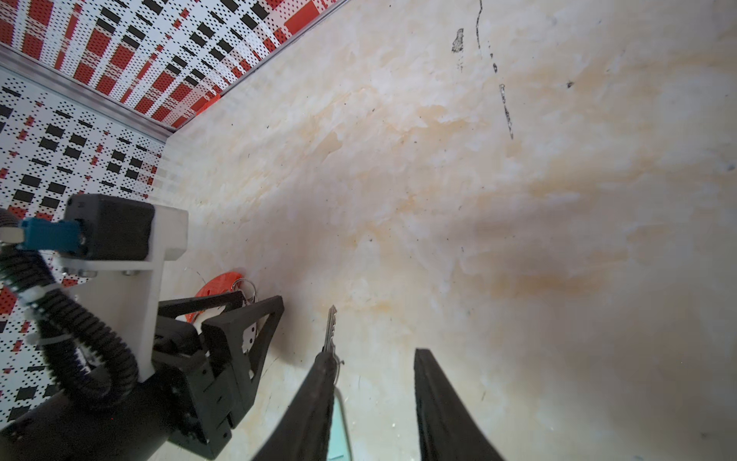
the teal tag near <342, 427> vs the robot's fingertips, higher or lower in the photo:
lower
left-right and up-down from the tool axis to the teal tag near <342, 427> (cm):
left by 1.9 and down by 10.4
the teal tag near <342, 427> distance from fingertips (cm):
11.2
